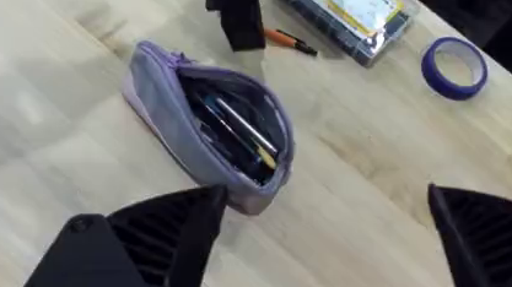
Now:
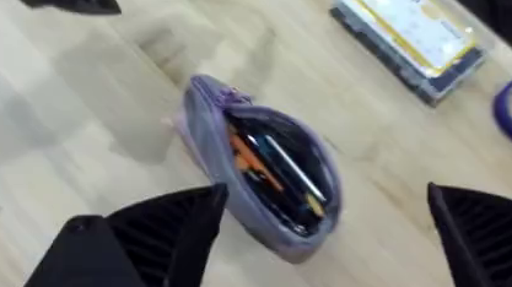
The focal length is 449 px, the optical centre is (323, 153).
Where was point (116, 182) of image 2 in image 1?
[67, 152]
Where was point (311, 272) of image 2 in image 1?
[268, 223]
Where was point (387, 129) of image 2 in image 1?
[328, 89]
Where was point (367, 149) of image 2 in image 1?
[311, 108]
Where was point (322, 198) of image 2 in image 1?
[273, 150]
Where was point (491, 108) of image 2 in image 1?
[420, 66]
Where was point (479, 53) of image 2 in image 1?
[406, 16]
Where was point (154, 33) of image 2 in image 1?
[92, 9]
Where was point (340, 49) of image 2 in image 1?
[278, 18]
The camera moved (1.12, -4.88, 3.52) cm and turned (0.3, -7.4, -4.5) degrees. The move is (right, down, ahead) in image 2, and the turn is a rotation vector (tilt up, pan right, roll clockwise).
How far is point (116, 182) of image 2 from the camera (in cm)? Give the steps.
Match in image 1: (67, 152)
Lens distortion: small
Without the rotation = (67, 152) rotated by (-0.3, 7.4, 4.5) degrees = (140, 138)
Shift in y = 138 − 182 = -44 px
Pixels from centre = 138 − 153 = -15 px
Depth = (focal length × move down − pixels from centre × move ahead) / shift = (449 × (-4.88) − (-15) × 3.52) / (-44) = (-2191.12 − (-52.8)) / (-44) = -2138.32 / (-44) = 48.6 cm
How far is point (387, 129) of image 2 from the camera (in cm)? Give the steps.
Match in image 1: (328, 89)
Lens distortion: small
Without the rotation = (328, 89) rotated by (-0.3, 7.4, 4.5) degrees = (391, 94)
Shift in y = 94 − 129 = -35 px
Pixels from centre = 94 − 153 = -59 px
Depth = (focal length × move down − pixels from centre × move ahead) / shift = (449 × (-4.88) − (-59) × 3.52) / (-35) = (-2191.12 − (-207.68)) / (-35) = -1983.44 / (-35) = 56.7 cm
